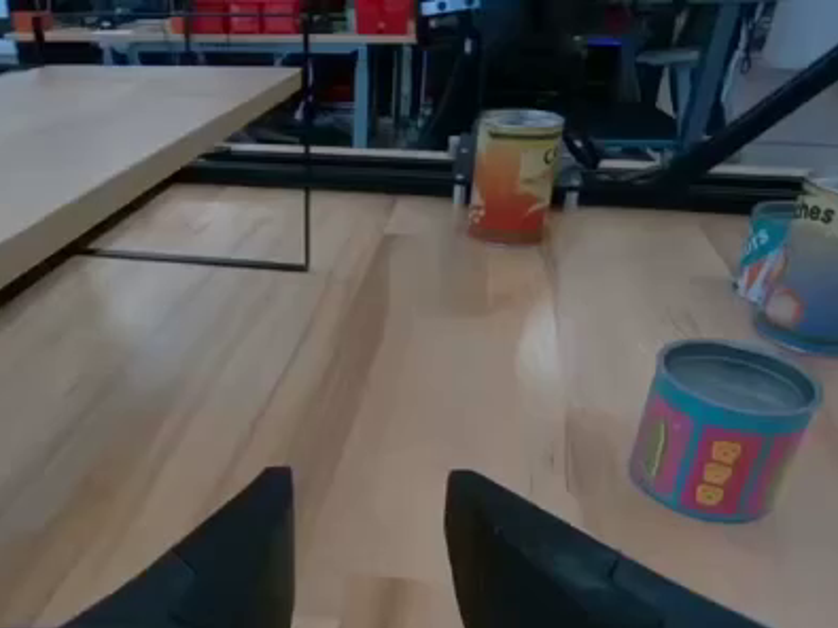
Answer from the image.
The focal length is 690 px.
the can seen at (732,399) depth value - 296 mm.
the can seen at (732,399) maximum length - 83 mm.
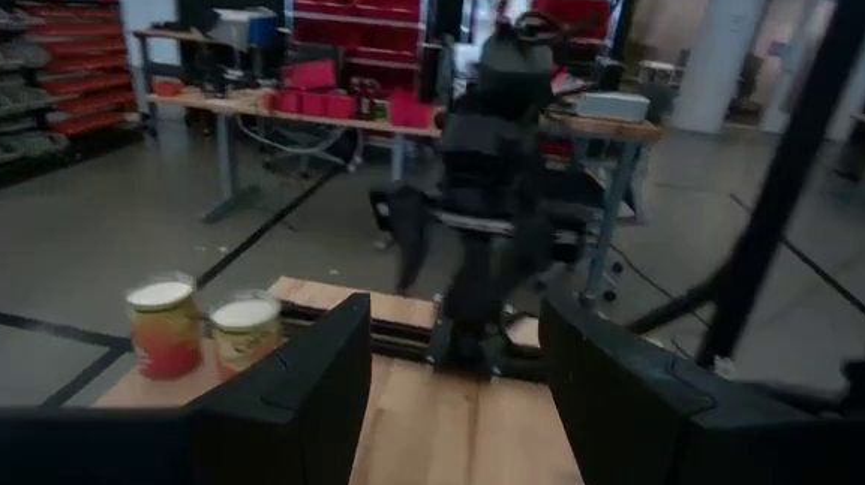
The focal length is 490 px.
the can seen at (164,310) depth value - 488 mm.
